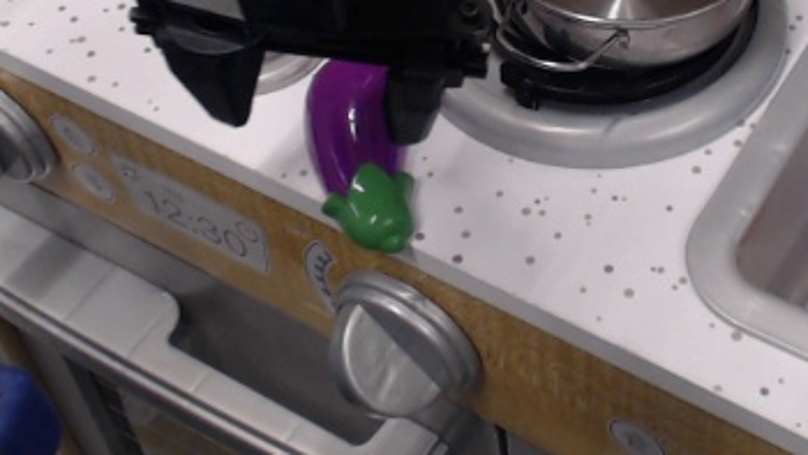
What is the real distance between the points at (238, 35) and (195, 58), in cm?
1.4
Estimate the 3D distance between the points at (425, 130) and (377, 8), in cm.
5.2
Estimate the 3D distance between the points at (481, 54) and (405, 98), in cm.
2.5
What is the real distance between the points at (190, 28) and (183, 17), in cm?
0.4
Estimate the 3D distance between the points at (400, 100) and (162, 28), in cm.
6.8
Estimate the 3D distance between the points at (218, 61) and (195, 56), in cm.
0.9
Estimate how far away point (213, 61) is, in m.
0.390
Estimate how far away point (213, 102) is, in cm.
41.3
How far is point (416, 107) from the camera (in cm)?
39.7
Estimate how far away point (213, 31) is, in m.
0.389
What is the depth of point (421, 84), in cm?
38.4
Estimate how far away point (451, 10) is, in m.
0.375
